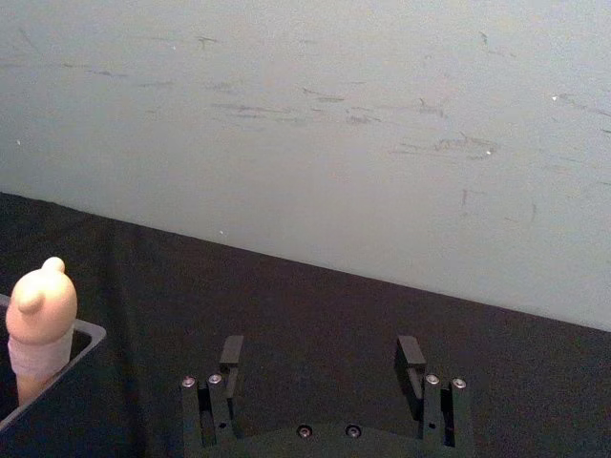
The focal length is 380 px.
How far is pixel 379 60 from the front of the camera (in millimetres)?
327

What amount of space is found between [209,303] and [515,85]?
324 millimetres

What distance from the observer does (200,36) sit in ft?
1.18

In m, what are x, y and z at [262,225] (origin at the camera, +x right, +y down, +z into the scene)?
(-0.047, -0.004, 0.430)

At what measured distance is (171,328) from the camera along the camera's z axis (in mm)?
316

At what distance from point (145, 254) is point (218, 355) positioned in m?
0.17

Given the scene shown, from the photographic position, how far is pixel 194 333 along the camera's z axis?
0.31 metres

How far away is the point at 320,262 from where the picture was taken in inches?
16.90

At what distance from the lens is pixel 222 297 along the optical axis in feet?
1.17

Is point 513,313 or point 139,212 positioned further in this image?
point 139,212

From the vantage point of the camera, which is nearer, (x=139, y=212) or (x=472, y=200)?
(x=472, y=200)

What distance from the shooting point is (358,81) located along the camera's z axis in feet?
1.11

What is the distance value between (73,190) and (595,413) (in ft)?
1.93

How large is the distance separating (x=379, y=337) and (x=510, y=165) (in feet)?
0.63

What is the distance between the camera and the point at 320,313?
1.140 ft

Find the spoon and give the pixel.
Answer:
[40,309]

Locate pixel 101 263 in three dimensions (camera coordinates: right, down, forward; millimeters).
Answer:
(-208, 36, 385)
